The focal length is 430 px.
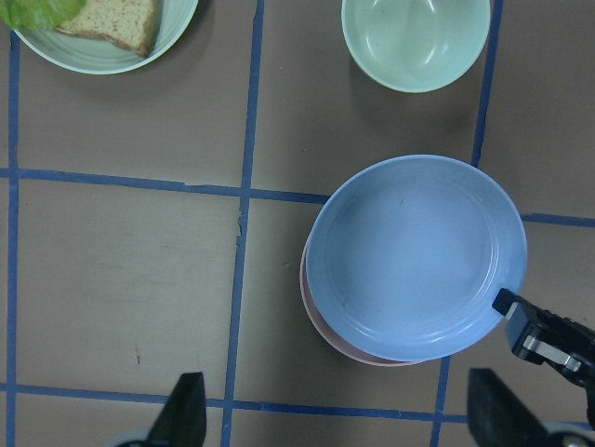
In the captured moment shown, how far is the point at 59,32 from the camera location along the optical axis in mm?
417

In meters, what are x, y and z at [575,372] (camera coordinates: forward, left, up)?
(0.300, -0.193, -0.105)

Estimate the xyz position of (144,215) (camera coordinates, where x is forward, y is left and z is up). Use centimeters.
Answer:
(46.0, 16.8, 0.8)

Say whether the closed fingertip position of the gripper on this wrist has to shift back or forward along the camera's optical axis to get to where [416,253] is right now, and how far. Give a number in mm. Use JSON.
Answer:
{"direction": "forward", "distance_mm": 265}

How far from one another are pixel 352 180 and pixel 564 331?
204 millimetres

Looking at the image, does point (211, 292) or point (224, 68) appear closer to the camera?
point (224, 68)

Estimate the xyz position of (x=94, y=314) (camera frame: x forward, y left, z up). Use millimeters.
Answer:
(471, 227, -100)

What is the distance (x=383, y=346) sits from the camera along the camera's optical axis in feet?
1.407

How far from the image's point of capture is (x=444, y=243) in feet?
1.386

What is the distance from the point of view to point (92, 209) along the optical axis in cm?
45.7

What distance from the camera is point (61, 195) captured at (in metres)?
0.454

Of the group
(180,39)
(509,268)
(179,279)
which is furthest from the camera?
(179,279)

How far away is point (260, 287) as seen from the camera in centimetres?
47.4

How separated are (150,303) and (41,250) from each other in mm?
128

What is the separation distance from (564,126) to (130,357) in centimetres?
53.7

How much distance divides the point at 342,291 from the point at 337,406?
0.515ft

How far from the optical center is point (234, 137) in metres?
0.452

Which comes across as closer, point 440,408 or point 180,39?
point 180,39

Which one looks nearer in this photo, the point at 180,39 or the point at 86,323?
the point at 180,39

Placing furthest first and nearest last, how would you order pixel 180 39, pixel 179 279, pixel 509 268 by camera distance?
pixel 179 279 → pixel 180 39 → pixel 509 268

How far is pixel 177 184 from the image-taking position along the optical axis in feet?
1.498

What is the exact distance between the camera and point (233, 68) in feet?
1.454

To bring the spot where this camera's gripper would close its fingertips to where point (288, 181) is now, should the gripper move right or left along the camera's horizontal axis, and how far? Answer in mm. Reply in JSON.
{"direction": "left", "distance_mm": 26}

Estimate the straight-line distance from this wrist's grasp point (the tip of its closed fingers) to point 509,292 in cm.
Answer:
29.4

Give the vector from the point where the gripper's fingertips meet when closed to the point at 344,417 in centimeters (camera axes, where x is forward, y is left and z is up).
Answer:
(33.6, -3.8, -16.6)

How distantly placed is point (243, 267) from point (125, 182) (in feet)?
0.504

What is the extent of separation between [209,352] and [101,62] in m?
0.323
